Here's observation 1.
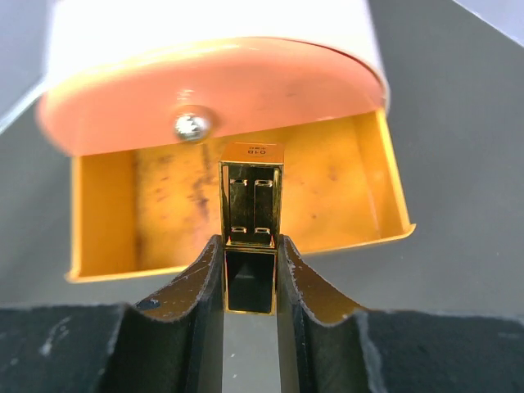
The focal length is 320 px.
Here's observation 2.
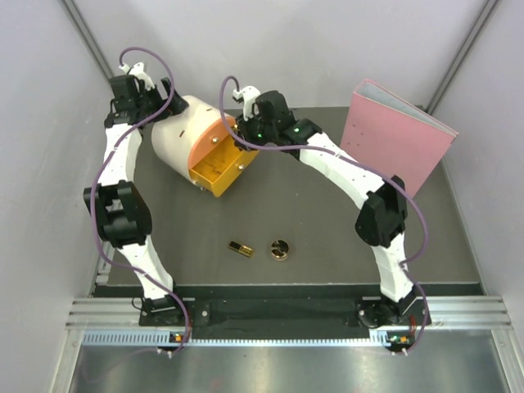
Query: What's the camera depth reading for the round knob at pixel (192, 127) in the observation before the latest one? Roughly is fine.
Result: About 17 centimetres.
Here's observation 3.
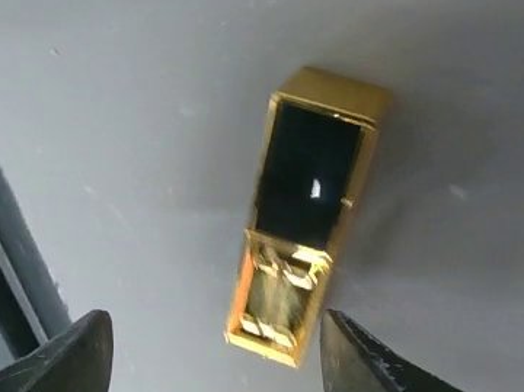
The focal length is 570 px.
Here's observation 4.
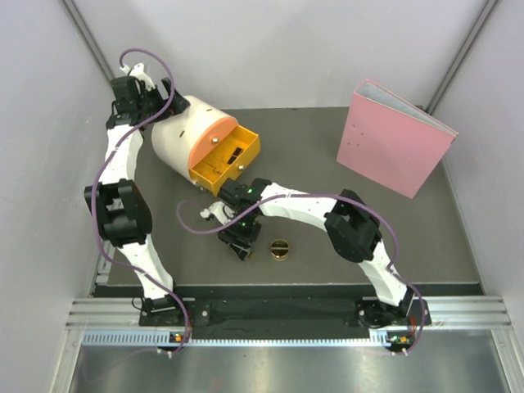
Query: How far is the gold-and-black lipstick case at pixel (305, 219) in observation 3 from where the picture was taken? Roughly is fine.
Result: About 14 centimetres.
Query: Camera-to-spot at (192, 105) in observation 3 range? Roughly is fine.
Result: About 16 centimetres.
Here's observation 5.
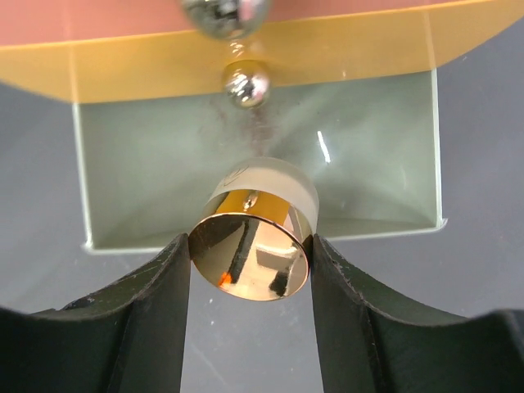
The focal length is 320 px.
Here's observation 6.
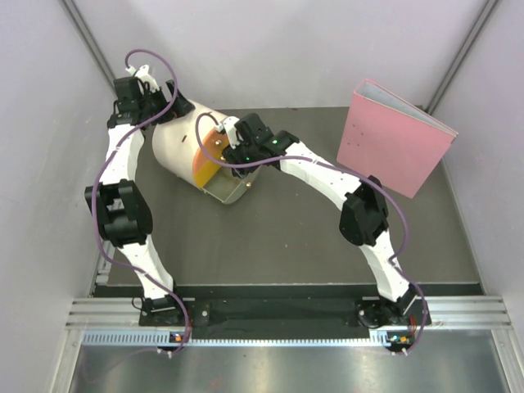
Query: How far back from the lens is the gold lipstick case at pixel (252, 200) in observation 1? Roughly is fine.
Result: About 12 centimetres.
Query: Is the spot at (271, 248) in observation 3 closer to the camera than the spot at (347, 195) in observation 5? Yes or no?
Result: Yes.
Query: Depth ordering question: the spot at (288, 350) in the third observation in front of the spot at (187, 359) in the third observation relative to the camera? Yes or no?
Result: Yes.
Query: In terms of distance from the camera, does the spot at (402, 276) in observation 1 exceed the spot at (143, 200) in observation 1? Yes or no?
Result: Yes.
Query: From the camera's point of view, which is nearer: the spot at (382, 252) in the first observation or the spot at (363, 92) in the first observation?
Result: The spot at (363, 92) in the first observation.
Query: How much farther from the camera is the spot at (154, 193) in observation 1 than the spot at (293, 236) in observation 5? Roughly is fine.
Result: 16 centimetres.
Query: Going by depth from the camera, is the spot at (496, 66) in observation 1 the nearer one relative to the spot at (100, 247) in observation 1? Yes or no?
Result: No.
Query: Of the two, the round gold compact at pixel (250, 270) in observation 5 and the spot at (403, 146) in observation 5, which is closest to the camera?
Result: The round gold compact at pixel (250, 270) in observation 5.
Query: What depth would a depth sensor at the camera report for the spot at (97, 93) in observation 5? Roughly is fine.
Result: About 17 centimetres.
